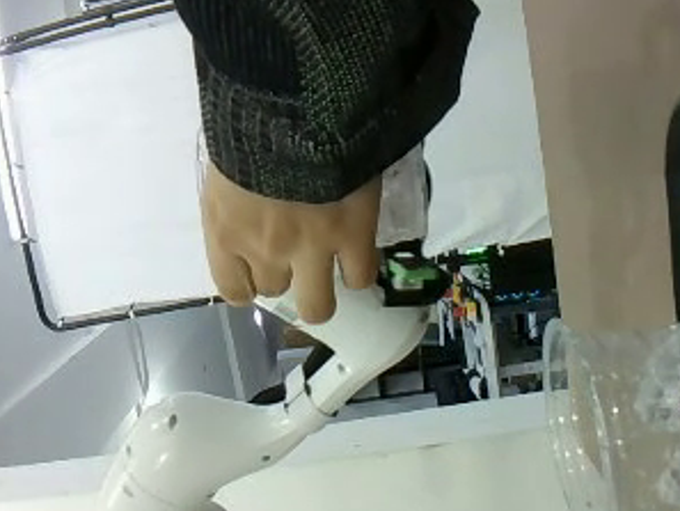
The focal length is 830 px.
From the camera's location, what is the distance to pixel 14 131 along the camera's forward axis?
253.4 centimetres

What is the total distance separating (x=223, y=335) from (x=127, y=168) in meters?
3.789

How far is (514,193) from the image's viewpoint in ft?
7.727

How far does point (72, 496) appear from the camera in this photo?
2.050 m

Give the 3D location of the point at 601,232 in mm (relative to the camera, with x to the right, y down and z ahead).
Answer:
(246, -25, 749)

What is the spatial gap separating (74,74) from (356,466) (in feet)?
4.971

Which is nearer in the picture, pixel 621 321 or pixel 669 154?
pixel 669 154

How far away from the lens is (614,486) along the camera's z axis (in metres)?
0.262

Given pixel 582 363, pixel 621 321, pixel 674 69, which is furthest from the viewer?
pixel 621 321

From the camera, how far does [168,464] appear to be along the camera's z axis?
2.495 ft

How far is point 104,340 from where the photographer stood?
4116 mm

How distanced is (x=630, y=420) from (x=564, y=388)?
0.077 meters

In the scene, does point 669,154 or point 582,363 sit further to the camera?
point 669,154

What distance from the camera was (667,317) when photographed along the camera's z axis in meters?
0.596

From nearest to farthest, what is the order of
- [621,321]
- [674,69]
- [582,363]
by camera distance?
[582,363] → [674,69] → [621,321]

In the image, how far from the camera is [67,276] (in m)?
2.559

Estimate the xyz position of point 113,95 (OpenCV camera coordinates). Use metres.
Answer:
(-0.707, -0.506, 2.466)

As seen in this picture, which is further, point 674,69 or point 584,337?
point 674,69

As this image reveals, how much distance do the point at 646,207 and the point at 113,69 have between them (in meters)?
2.145

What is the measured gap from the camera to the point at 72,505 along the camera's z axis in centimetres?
204.9

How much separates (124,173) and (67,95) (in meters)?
0.328

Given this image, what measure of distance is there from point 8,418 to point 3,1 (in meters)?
1.897

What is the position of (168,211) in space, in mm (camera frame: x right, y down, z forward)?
(-526, -138, 2475)
